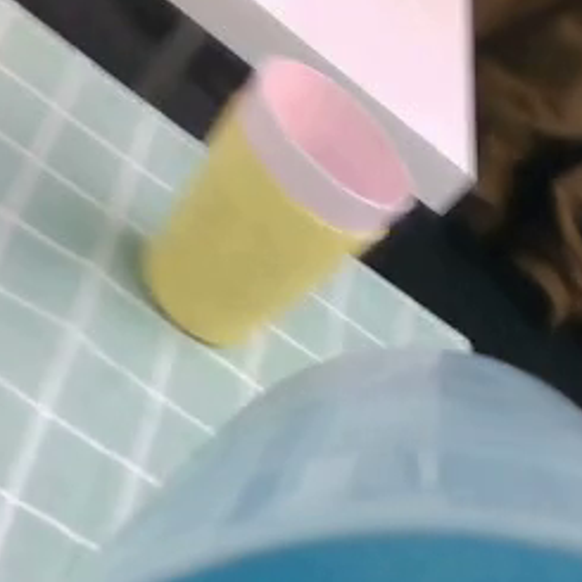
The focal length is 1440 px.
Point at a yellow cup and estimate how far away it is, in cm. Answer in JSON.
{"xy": [302, 184], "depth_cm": 53.6}
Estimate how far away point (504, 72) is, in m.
1.696
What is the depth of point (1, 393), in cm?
50.1
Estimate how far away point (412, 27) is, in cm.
103.4
